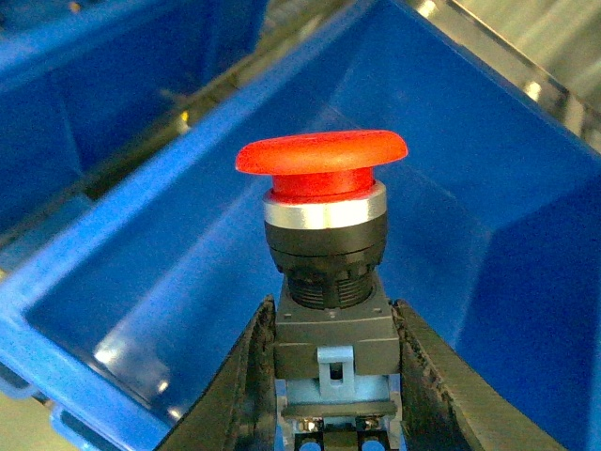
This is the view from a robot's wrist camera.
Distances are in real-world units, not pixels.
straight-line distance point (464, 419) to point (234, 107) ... 23 cm
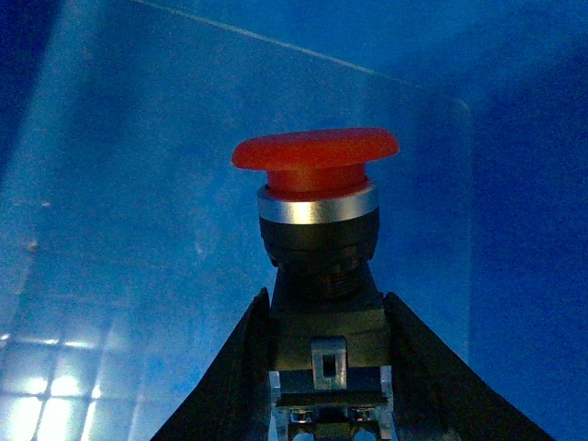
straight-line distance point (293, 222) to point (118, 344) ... 16 cm
